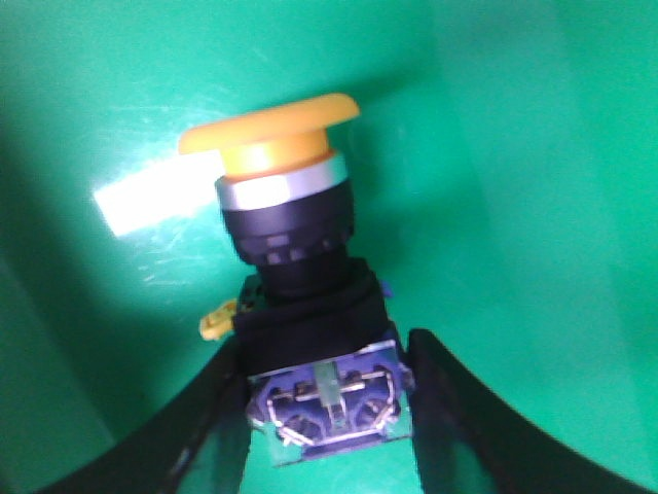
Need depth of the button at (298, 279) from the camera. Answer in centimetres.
Somewhere near 10.6 centimetres.
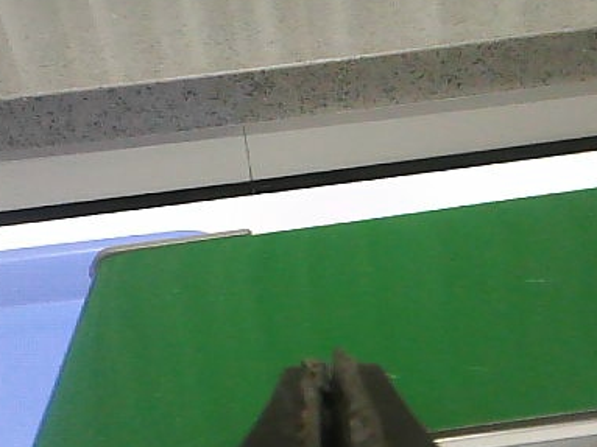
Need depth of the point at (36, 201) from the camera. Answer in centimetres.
Somewhere near 57.3 centimetres.
